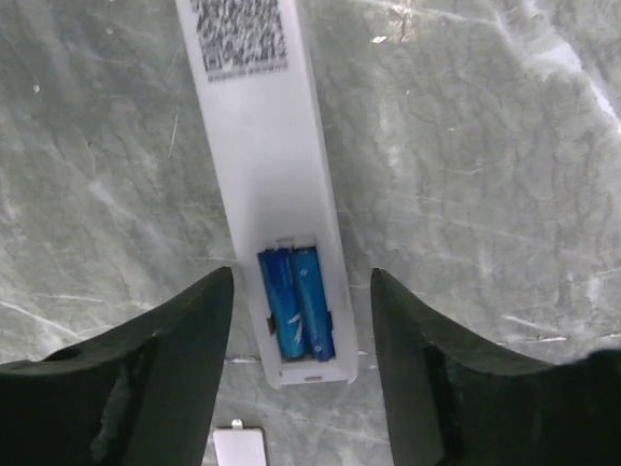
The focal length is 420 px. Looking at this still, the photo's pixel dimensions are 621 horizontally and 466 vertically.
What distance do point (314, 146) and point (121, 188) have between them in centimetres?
8.3

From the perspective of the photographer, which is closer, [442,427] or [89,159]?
[442,427]

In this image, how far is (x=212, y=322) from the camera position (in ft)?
0.407

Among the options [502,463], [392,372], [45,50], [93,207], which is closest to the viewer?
[502,463]

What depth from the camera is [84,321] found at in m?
0.189

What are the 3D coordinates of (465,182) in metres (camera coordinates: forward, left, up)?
(0.155, -0.057, 0.019)

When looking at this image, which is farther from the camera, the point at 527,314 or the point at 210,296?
the point at 527,314

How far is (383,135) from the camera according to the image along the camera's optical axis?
0.150 meters

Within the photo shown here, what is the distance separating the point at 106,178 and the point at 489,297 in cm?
15.9

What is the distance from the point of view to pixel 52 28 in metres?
0.144

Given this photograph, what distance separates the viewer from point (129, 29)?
143 mm

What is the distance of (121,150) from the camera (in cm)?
15.9

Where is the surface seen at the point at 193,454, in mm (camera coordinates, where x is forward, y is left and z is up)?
(107, 29, -56)

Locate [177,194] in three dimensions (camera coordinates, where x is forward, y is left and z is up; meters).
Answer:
(0.164, 0.052, 0.015)

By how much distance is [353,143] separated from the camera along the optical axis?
0.499 ft

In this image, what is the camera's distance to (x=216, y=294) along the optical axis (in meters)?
0.130

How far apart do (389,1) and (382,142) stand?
0.150ft

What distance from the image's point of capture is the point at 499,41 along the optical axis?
137mm

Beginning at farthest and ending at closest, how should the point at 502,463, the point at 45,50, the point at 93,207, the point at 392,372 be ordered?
the point at 93,207
the point at 45,50
the point at 392,372
the point at 502,463

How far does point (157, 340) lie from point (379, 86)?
10.8 cm

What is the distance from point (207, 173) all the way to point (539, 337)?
152 mm

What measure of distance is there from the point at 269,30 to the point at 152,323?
85mm

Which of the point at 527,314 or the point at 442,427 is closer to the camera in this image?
the point at 442,427
